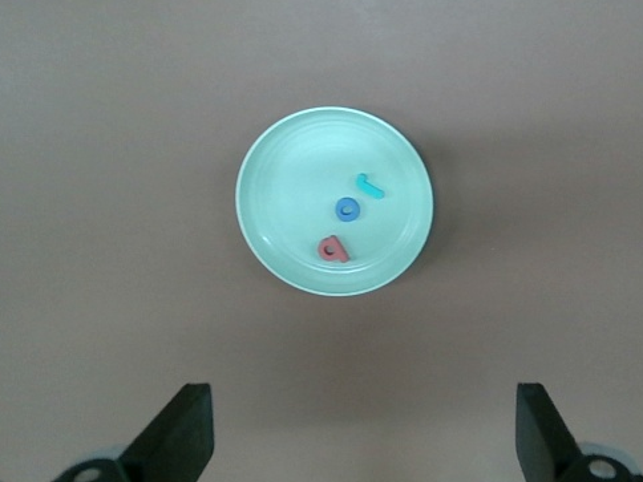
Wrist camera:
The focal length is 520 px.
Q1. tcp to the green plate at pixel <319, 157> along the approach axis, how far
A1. 370 millimetres

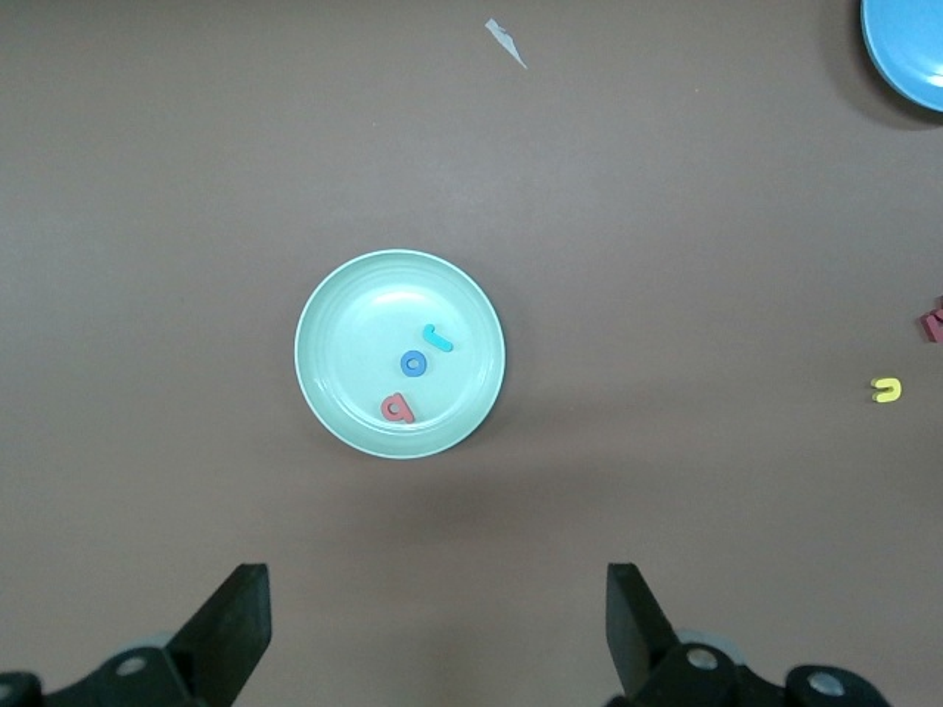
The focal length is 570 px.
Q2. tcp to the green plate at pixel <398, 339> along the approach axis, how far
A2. 396 millimetres

